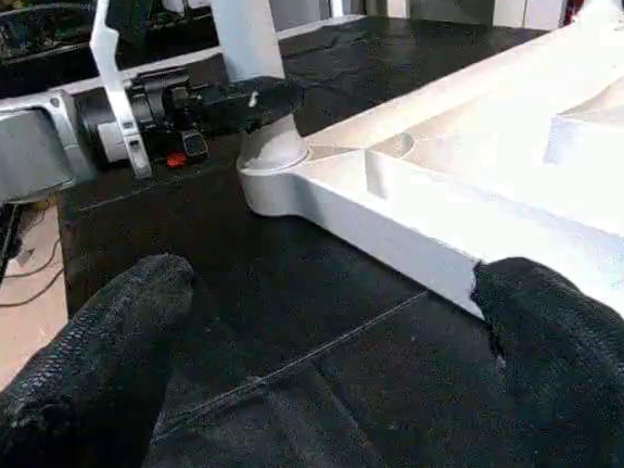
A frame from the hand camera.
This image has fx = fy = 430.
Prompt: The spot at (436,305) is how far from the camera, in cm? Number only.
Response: 24.7

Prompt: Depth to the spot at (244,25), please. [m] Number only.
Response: 0.297

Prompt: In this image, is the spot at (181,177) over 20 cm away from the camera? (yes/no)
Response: yes

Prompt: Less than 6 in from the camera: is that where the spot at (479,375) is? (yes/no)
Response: no

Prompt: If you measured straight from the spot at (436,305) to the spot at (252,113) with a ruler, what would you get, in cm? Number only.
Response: 17.3

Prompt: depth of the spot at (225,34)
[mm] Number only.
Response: 303

